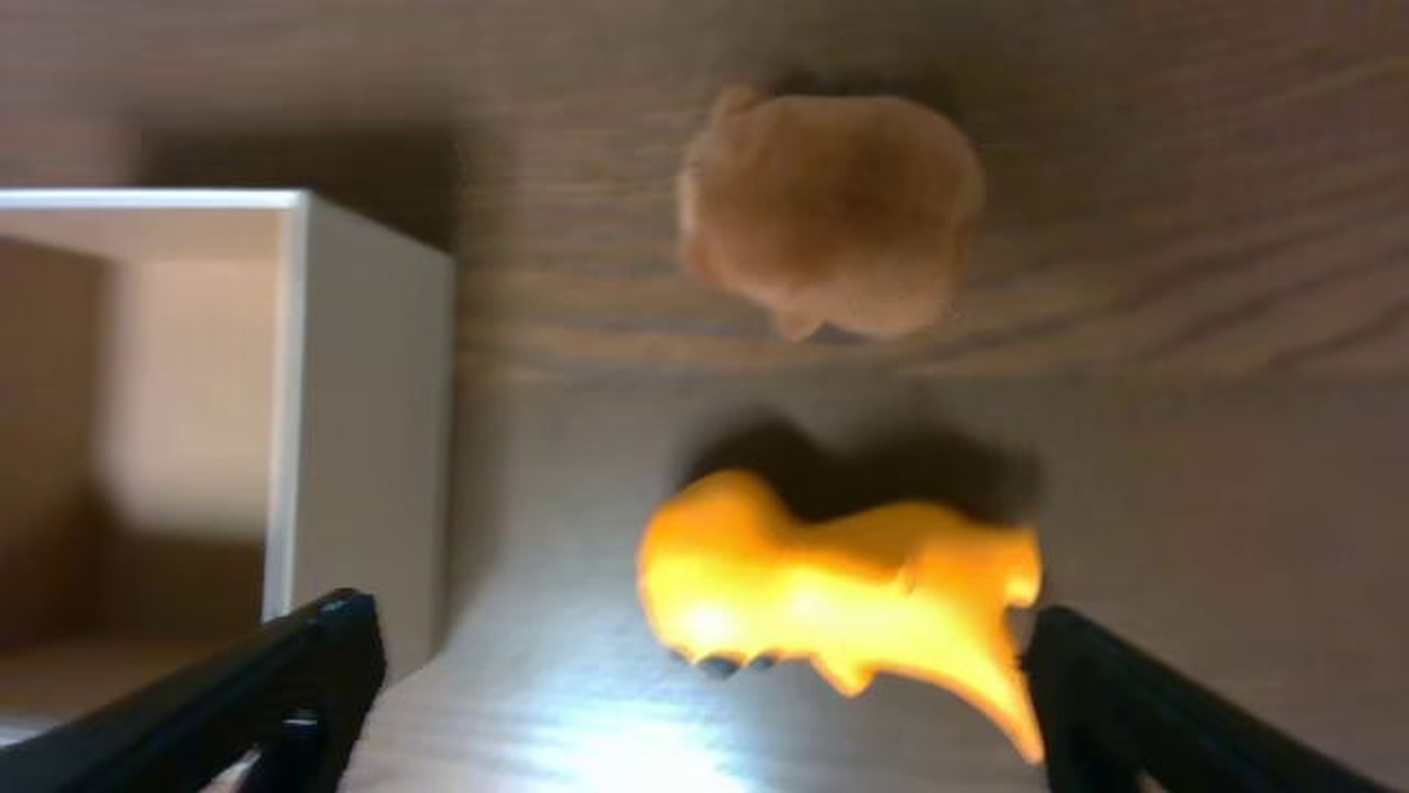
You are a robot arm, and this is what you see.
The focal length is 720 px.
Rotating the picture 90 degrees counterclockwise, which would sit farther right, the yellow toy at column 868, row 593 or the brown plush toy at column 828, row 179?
the yellow toy

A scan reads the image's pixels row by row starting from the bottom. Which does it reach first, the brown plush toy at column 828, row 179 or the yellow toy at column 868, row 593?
the yellow toy

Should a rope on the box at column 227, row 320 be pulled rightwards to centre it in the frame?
yes

